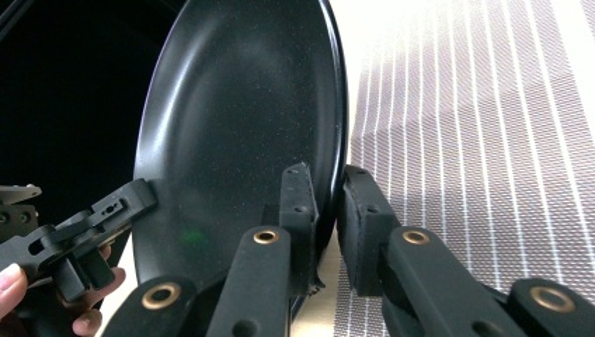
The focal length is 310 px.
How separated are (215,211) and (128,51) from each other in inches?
59.07

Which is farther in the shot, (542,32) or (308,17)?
(542,32)

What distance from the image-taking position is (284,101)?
163mm

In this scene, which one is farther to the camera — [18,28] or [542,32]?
[18,28]

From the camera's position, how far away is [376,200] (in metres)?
0.080

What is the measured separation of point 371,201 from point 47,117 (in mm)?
1438

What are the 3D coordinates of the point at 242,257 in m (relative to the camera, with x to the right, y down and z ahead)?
(-0.011, 0.019, 0.063)

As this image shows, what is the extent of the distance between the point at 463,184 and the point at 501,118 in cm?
4.8

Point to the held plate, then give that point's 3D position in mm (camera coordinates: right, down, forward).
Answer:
(240,127), at (-35, -26, 191)

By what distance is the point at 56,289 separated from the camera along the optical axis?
0.695 ft

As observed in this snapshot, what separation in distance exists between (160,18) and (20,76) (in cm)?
60.0

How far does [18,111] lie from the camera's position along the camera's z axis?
1.080 metres

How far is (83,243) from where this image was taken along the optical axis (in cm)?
21.4

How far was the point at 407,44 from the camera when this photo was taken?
280 mm

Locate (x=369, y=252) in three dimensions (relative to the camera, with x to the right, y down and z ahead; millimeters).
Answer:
(18, 21, 76)

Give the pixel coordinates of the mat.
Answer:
(479, 141)

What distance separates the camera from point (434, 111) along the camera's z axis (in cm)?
22.9

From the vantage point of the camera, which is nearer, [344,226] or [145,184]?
[344,226]

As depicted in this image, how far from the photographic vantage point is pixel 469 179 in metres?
0.190
